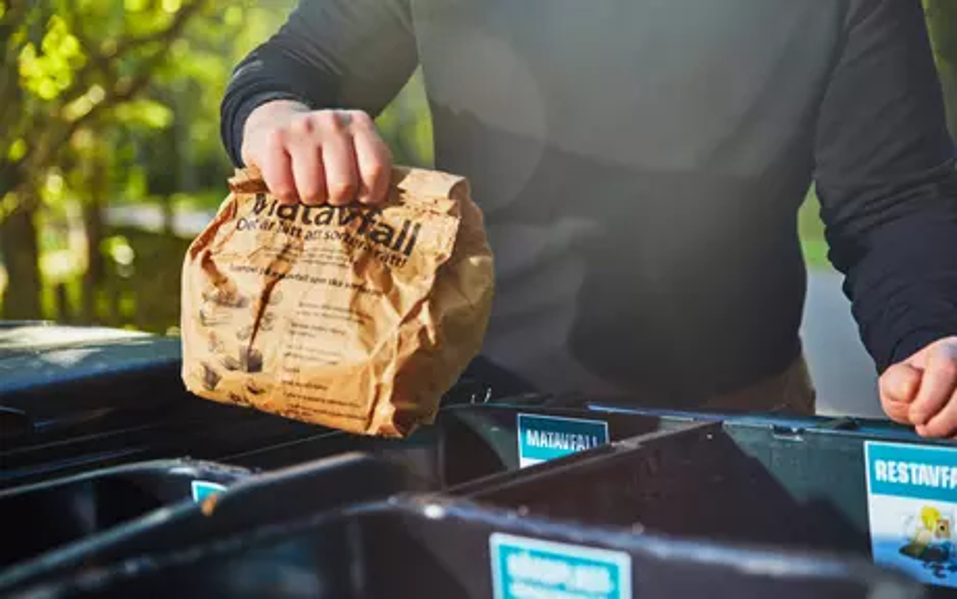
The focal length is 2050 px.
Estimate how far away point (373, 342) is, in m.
1.300
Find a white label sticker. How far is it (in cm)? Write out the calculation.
Location: (556, 437)
Edges: (519, 441), (606, 431)
Size in the image = √((606 - 519)² + (441 - 431)²) = 88 px
Real size ≈ 6.3 cm
Distance from the camera = focal length × real size / size in the image = 2050 × 6.3 / 88 = 146.8 cm
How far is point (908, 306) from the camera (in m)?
1.583
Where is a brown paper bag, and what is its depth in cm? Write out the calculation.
Location: (340, 302)
Edges: (182, 327), (489, 277)
Size in the image = √((489 - 182)² + (327 - 277)²) = 311 px
Real size ≈ 20.3 cm
Distance from the camera = focal length × real size / size in the image = 2050 × 20.3 / 311 = 133.8 cm
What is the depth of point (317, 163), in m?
1.332
